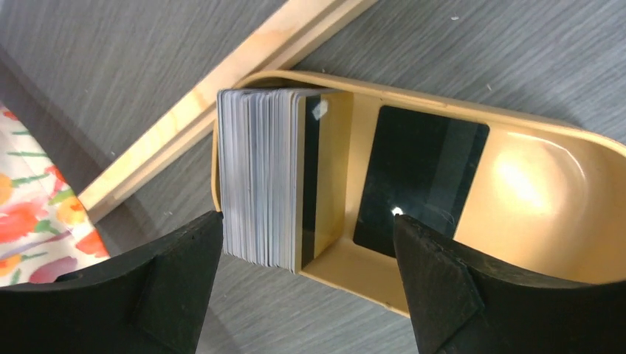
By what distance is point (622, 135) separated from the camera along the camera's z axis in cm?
13.4

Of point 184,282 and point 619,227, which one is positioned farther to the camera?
point 619,227

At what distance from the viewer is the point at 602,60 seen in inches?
5.10

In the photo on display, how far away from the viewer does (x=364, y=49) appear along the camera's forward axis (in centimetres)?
16.6

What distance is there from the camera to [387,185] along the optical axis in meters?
0.178

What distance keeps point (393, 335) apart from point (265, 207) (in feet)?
0.443

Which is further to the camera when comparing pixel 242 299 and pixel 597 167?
pixel 242 299

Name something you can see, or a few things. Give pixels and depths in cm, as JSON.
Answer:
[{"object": "credit cards", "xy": [258, 177], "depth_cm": 14.7}, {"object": "oval tan tray", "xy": [531, 199], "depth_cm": 15.3}]

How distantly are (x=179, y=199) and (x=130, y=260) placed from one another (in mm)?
176

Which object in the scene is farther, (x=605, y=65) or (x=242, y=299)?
(x=242, y=299)

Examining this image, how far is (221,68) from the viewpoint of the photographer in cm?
15.3

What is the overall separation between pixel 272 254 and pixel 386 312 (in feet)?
0.328

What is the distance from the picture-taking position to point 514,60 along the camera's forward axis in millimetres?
141

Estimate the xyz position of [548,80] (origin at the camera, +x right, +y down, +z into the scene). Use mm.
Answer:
(104, -44, 139)

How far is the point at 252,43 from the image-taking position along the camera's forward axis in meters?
0.143

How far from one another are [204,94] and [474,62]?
0.132m

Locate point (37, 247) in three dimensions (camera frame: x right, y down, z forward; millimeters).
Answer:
(-184, 46, 210)

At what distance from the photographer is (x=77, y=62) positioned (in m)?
0.253
